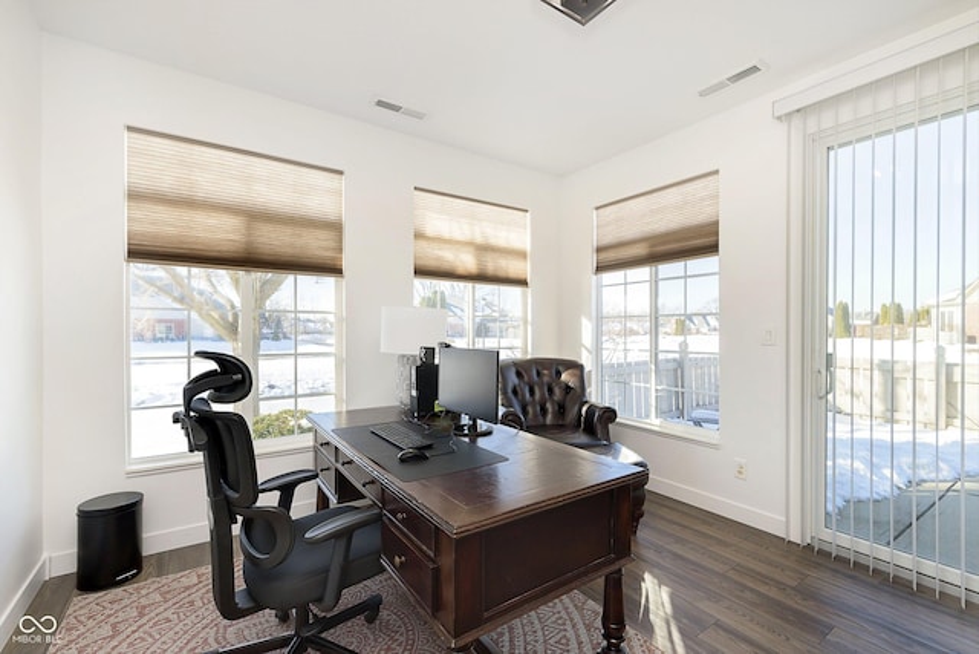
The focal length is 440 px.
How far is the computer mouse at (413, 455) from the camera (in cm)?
178.6
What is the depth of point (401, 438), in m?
2.13
